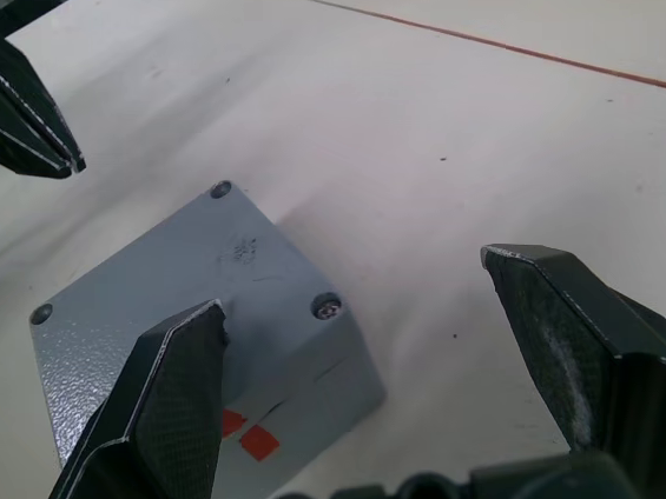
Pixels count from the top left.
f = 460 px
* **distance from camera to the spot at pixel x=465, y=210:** 6.8 inches
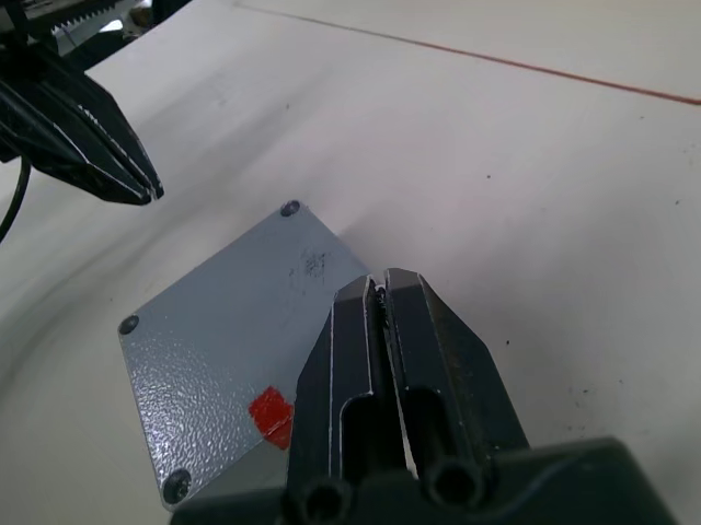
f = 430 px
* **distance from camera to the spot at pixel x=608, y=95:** 8.4 inches
